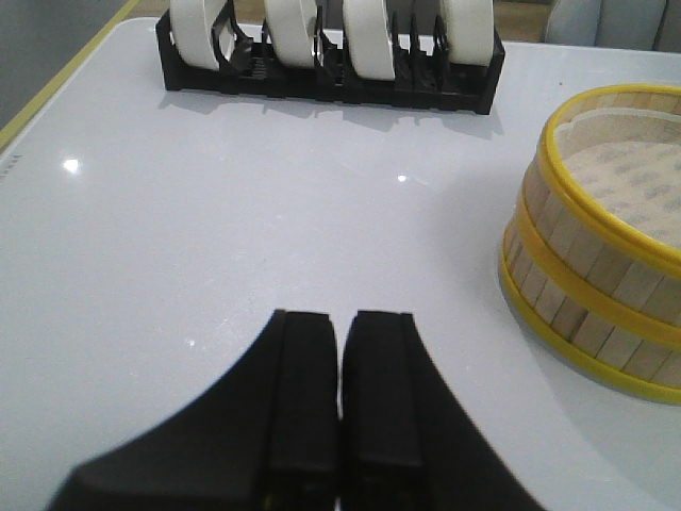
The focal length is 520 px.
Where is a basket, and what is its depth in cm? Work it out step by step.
Pixel: (590, 265)
Edge pixels: (590, 91), (590, 374)
Apparent span = 374 - 91 = 283 px
Real span ≈ 20.0 cm
Depth = focal length * real span / apparent span = 520 * 20.0 / 283 = 36.7 cm
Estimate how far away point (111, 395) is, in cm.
35.2
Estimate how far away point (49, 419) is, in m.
0.337
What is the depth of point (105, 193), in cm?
50.4
